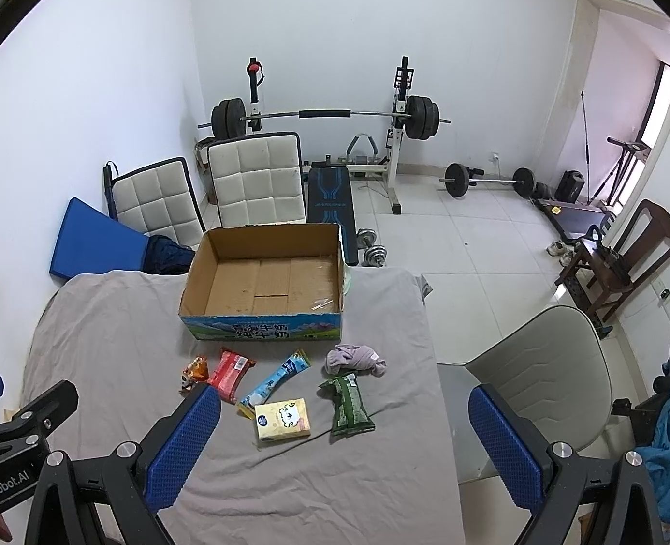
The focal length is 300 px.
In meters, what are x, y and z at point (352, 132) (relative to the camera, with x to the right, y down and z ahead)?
(0.128, -1.086, 2.133)

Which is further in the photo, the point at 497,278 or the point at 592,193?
the point at 592,193

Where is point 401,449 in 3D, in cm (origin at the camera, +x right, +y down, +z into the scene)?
(12.1, 32.1, 46.5)

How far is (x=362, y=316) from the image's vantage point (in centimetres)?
65.9

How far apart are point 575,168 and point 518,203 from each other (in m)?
0.891

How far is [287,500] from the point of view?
0.400 meters

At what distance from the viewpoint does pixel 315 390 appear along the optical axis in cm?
54.4

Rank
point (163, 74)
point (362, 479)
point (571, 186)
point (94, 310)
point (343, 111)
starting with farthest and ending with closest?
point (571, 186) > point (343, 111) > point (163, 74) > point (94, 310) > point (362, 479)

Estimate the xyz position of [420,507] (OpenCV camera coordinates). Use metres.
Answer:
(0.149, 0.411, 0.388)

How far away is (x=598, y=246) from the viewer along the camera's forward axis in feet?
4.431

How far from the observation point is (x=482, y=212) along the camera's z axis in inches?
84.59

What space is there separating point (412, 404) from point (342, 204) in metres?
1.502

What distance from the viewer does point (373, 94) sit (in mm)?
1939

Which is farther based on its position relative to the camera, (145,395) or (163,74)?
(163,74)

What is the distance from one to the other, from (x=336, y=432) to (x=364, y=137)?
2153 mm

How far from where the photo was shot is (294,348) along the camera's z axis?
0.606 m

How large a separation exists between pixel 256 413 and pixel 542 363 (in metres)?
0.676

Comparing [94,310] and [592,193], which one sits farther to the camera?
[592,193]

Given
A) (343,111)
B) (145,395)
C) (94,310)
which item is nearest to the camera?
(145,395)

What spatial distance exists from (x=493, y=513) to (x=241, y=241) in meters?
1.150

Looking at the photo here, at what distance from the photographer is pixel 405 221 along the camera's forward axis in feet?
6.644

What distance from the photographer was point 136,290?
697 mm

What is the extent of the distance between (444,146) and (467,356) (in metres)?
1.782
